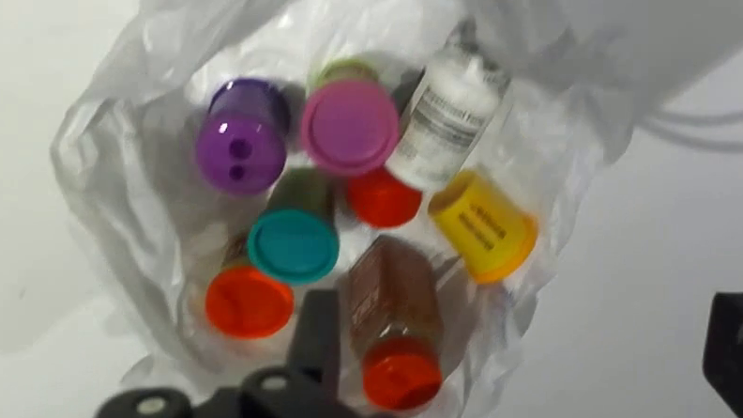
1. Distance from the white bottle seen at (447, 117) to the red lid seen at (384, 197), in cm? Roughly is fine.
approx. 6 cm
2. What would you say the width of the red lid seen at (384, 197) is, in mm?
approx. 43 mm
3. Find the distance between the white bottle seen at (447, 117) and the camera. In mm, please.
approx. 362 mm
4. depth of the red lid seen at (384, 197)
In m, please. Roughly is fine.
approx. 0.39 m
